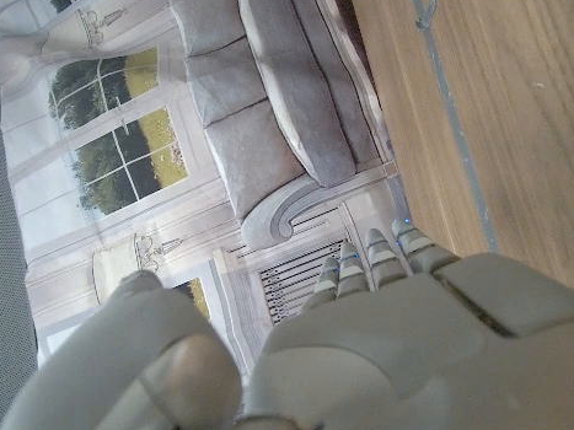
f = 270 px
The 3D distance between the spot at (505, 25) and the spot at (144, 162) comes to 64.1 centimetres.
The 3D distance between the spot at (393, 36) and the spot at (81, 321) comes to 77.1 centimetres.
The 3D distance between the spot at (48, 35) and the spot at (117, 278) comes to 61.9 centimetres.
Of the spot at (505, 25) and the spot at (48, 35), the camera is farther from the spot at (48, 35).
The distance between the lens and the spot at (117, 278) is 61.8 centimetres.
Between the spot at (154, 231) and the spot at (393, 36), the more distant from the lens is the spot at (154, 231).
